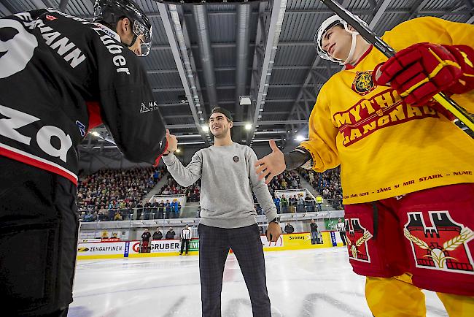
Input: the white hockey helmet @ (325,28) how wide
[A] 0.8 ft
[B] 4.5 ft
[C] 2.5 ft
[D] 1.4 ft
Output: A
